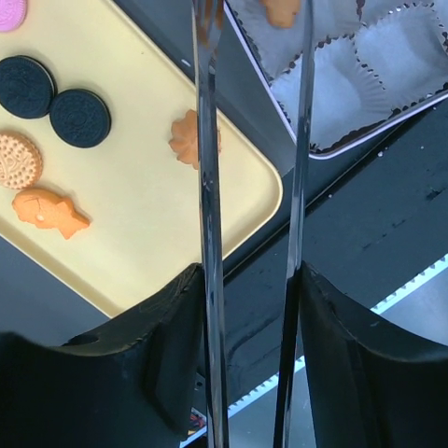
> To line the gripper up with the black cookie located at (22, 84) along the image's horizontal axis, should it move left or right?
left
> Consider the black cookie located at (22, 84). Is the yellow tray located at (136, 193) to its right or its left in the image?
right
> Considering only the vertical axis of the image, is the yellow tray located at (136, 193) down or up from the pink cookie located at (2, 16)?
down
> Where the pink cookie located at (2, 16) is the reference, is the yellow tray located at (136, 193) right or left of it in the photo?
right
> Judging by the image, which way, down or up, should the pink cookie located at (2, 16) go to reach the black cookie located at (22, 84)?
down
